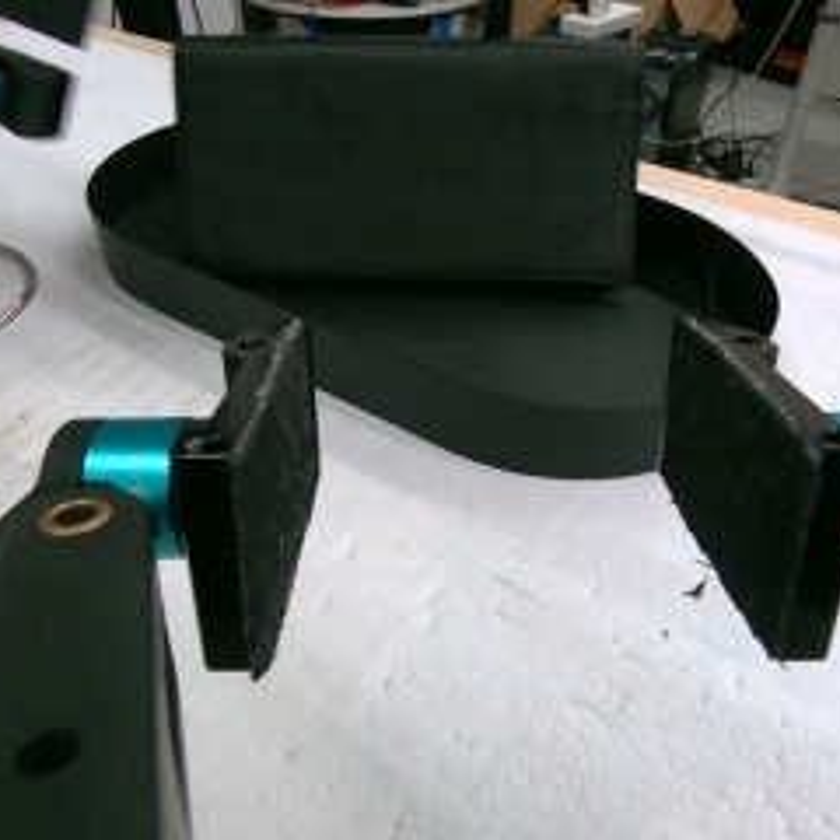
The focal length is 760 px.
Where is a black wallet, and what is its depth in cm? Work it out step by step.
Pixel: (397, 159)
Endpoints: (180, 161), (635, 161)
Size in pixels = 635 − 180 = 455 px
Real size ≈ 18.6 cm
Depth = focal length × real size ÷ size in pixels = 760 × 18.6 ÷ 455 = 31.1 cm
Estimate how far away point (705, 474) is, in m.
0.10
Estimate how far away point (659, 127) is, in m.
1.65
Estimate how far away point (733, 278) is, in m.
0.30
